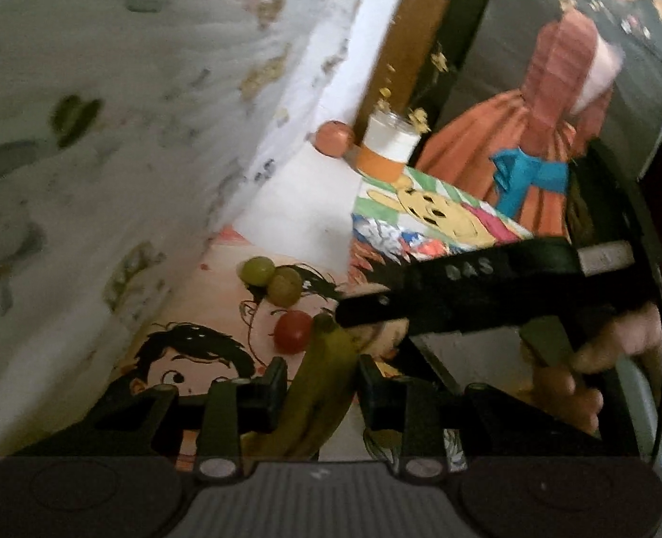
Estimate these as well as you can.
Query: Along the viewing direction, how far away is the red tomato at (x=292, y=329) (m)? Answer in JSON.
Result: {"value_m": 0.229}
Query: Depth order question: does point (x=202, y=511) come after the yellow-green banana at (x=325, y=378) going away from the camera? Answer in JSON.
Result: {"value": false}
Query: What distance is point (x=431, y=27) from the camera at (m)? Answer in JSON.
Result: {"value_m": 0.479}
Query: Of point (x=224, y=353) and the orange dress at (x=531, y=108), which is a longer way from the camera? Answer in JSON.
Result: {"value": "orange dress at (x=531, y=108)"}
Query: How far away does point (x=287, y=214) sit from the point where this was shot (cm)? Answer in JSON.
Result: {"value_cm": 38.1}
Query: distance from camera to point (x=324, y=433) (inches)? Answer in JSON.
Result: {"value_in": 5.1}
